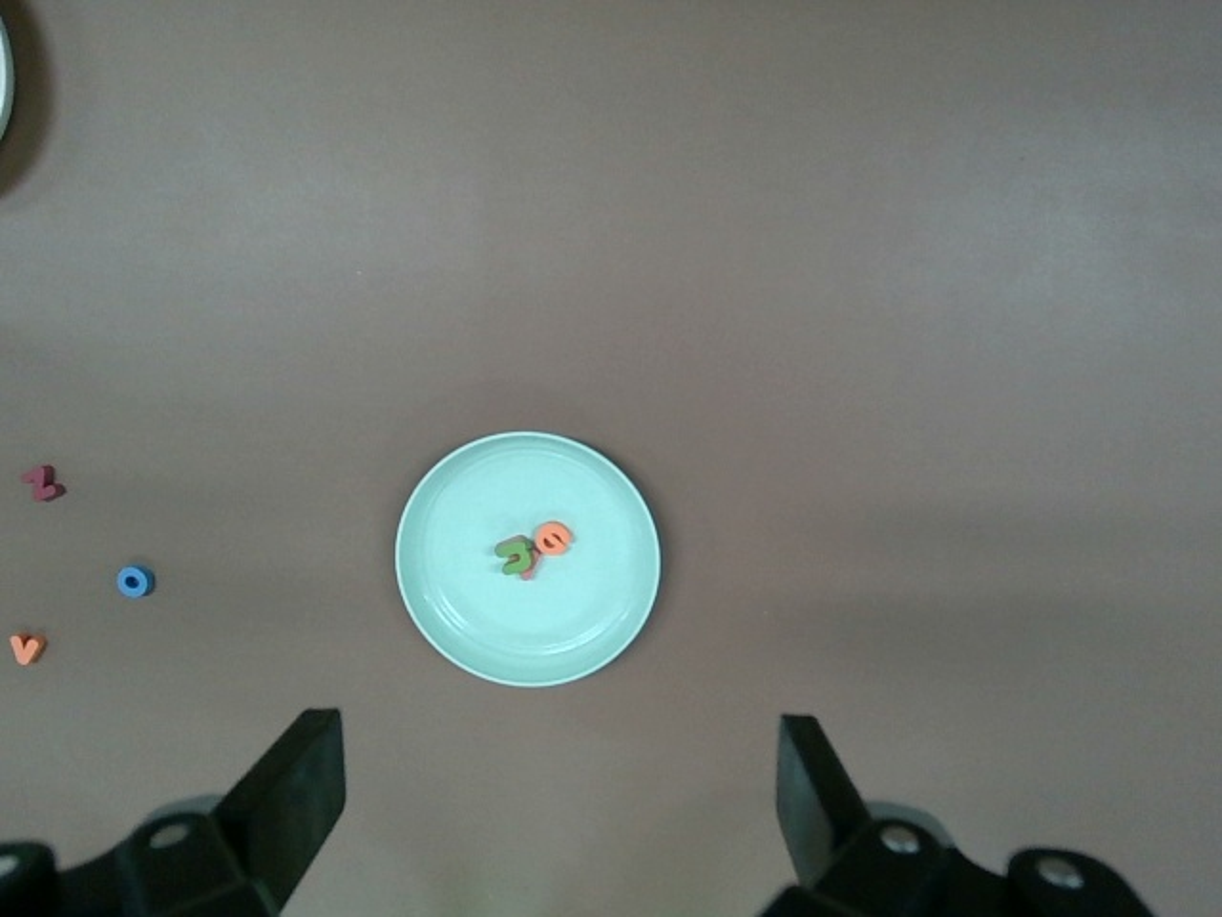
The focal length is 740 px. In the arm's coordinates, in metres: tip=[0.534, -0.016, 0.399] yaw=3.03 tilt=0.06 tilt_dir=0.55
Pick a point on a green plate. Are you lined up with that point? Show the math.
Green plate: pixel (461, 610)
Going straight down, the gripper lands at: (621, 459)
Error right in the image ≈ -0.128 m
Error up in the image ≈ -0.118 m
Image right, in the arm's axes = (cos(yaw), sin(yaw)) = (cos(3.03), sin(3.03)) = (-0.994, 0.111)
Image up, in the arm's axes = (-sin(yaw), cos(yaw)) = (-0.111, -0.994)
Move = error right * image right + error up * image up = -0.128 * (-0.994, 0.111) + (-0.118) * (-0.111, -0.994) = (0.140, 0.103) m
Goal = tip + move = (0.534, -0.016) + (0.140, 0.103) = (0.674, 0.087) m
Length of the move = sqrt(0.140^2 + 0.103^2) = 0.174 m
Lined up (within 0.02 m)? 0.174 >= 0.02, so no
